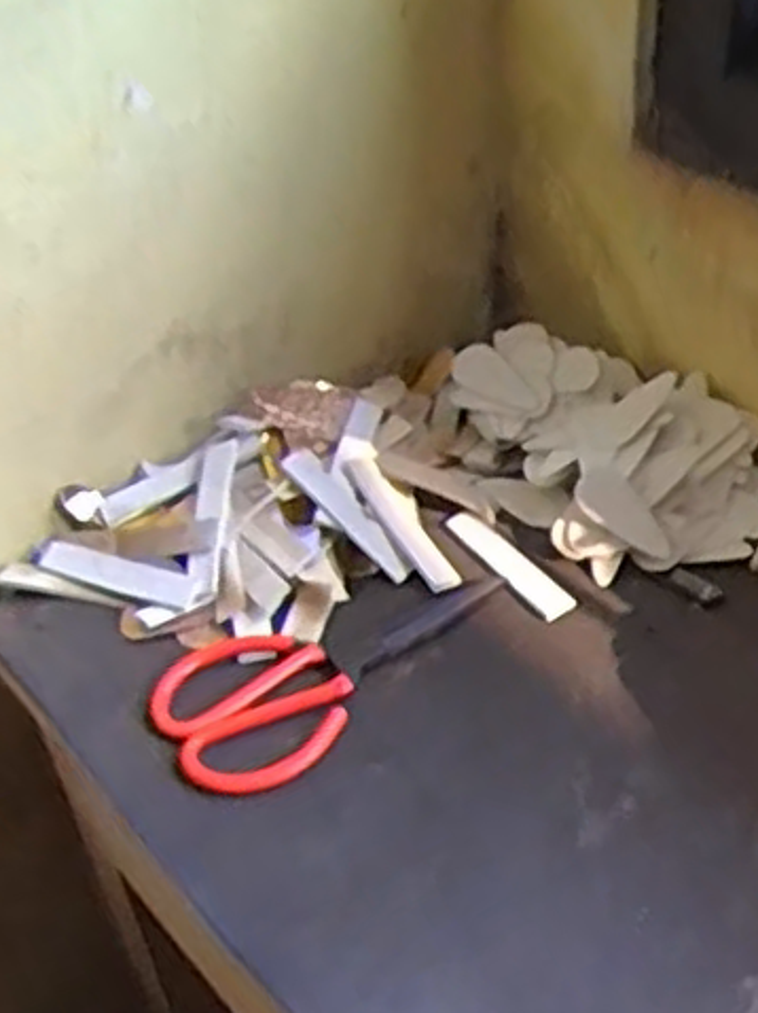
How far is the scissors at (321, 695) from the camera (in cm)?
68.2
